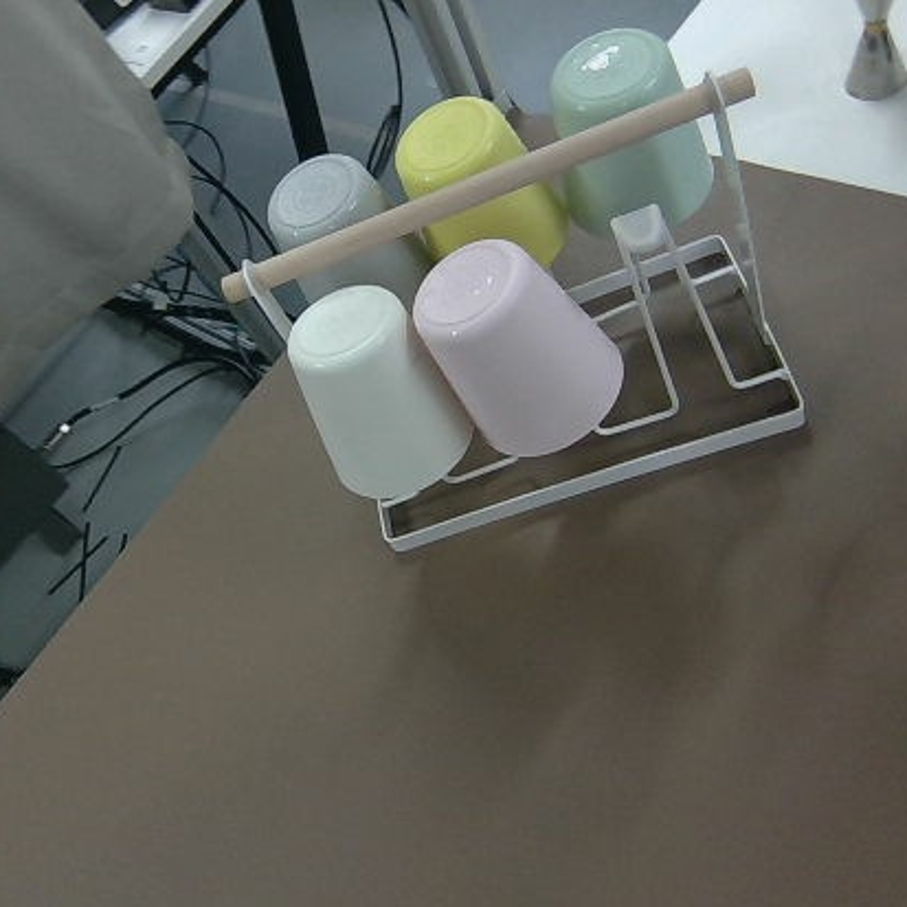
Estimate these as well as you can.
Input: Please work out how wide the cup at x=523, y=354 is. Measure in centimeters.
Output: 6.4 centimeters.
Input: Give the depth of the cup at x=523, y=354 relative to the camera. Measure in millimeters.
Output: 441 millimeters.
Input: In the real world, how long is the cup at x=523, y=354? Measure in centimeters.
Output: 10.3 centimeters.
